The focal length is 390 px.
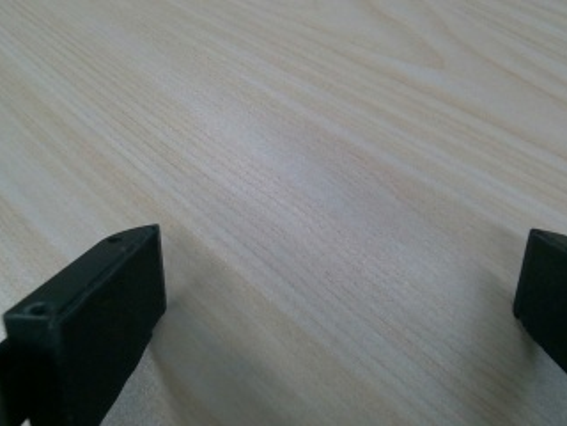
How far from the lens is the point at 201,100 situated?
0.134 metres

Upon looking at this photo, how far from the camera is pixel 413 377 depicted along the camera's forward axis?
9.1 centimetres

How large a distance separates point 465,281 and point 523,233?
0.024 meters

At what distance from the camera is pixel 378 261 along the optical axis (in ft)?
0.343

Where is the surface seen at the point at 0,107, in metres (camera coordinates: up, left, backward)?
(0.037, 0.098, -0.138)

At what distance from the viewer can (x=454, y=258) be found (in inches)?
4.09

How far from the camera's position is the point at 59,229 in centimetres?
11.5

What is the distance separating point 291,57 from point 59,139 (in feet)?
0.276

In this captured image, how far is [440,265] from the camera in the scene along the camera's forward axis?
0.103 metres

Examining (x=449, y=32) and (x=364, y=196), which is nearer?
(x=364, y=196)

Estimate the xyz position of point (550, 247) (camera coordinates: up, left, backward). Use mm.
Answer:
(-7, -52, -72)

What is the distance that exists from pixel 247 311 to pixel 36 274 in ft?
0.197

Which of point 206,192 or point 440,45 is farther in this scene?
point 440,45

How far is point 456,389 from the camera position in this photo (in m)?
0.089

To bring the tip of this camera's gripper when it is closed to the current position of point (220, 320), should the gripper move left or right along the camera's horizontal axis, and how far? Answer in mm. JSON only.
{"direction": "left", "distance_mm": 30}

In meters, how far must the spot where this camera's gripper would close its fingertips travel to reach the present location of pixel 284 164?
0.027

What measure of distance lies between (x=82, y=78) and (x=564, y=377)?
0.570 feet

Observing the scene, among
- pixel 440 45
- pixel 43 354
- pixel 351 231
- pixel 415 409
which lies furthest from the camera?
pixel 440 45

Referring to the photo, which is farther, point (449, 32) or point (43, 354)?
point (449, 32)

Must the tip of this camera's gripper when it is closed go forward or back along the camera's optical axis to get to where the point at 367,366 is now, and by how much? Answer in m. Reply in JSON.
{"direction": "back", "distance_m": 0.019}

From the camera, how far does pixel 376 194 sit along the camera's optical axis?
11.4 cm

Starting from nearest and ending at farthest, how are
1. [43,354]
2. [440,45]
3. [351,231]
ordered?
[43,354] → [351,231] → [440,45]

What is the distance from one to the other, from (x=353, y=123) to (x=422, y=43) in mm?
47

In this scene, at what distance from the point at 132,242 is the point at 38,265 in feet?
0.177

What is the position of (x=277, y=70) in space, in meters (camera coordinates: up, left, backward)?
(0.051, 0.002, -0.139)

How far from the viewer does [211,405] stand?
3.61 inches

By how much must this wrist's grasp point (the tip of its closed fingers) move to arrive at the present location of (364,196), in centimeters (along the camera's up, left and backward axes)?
(1.1, -1.0, -0.2)
